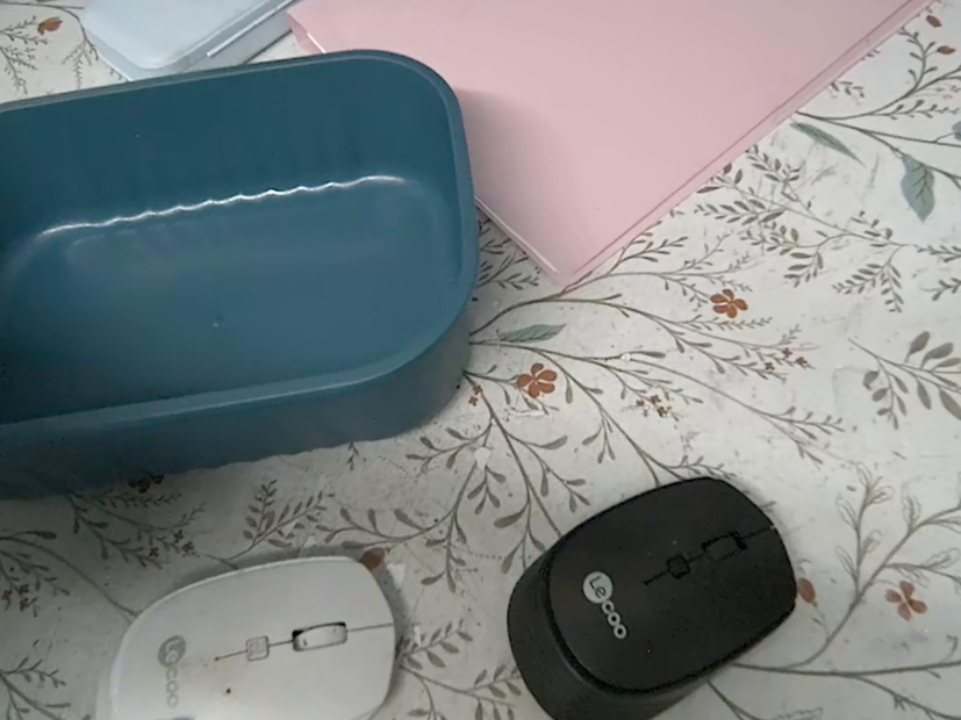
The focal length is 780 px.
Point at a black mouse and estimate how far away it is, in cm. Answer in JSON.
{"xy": [661, 589], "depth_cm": 24.9}
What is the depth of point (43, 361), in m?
0.350
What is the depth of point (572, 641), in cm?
24.3
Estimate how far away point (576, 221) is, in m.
0.373
